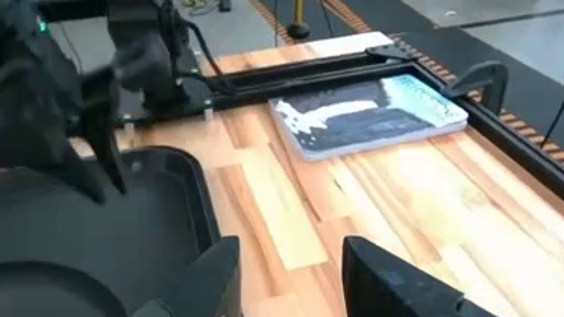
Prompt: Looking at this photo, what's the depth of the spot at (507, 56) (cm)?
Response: The z-distance from the camera to the spot at (507, 56) is 289.0 cm.

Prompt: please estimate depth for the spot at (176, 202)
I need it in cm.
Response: The spot at (176, 202) sits 52.0 cm from the camera.

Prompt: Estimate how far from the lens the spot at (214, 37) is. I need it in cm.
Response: The spot at (214, 37) has a depth from the camera of 326.3 cm.

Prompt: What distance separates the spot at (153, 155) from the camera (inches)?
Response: The spot at (153, 155) is at a depth of 22.5 in.

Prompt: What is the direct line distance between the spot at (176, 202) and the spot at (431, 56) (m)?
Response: Measured point to point, the spot at (176, 202) and the spot at (431, 56) are 2.678 m apart.

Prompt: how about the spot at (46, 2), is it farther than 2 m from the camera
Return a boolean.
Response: False

